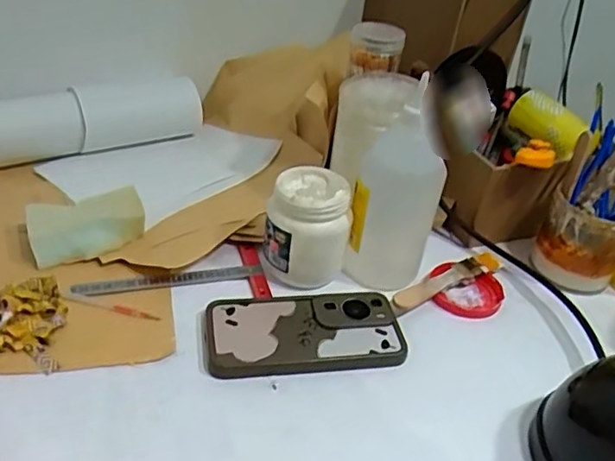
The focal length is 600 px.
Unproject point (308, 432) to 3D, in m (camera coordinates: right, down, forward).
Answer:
(0.001, 0.146, 0.434)

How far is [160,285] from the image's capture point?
21.35 inches

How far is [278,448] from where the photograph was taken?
0.422 m

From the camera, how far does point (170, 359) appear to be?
1.562ft

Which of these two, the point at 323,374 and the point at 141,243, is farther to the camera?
the point at 141,243

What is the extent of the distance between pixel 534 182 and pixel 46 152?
529 millimetres

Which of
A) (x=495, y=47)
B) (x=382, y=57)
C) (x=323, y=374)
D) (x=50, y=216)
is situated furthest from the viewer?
(x=495, y=47)

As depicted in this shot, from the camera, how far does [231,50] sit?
80.6cm

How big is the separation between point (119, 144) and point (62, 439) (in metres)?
0.396

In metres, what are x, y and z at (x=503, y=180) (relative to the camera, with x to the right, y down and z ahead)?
(0.196, -0.050, 0.602)

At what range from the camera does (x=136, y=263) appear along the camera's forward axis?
557 mm

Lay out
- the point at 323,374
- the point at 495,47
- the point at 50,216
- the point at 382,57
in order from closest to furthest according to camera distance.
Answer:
the point at 323,374 → the point at 50,216 → the point at 382,57 → the point at 495,47

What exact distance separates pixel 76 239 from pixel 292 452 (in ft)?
0.924

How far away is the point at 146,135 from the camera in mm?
730

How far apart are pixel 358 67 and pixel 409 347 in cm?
29.3

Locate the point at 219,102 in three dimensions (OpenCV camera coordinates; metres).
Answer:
(-0.115, -0.168, 0.788)

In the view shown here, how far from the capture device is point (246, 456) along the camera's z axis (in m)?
0.415

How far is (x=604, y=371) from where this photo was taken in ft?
1.376

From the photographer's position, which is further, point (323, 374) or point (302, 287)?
point (302, 287)

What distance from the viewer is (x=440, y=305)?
1.825 ft

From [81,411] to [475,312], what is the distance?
13.60 inches

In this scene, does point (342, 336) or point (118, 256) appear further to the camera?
point (118, 256)

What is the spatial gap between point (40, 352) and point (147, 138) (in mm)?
337
